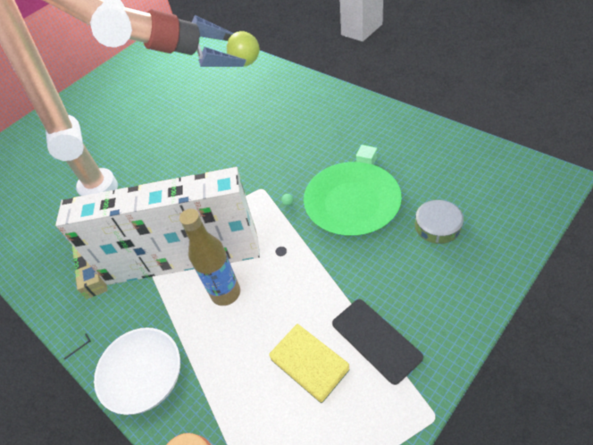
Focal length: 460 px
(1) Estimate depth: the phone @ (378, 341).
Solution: The depth of the phone @ (378, 341) is 0.770 m.
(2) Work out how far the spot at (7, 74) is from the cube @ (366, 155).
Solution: Straight-line distance, the spot at (7, 74) to the cube @ (366, 155): 0.991 m.
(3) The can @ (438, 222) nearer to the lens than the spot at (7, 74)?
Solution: yes
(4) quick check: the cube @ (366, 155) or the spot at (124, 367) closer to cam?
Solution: Of the cube @ (366, 155) and the spot at (124, 367), nearest the camera position is the spot at (124, 367).
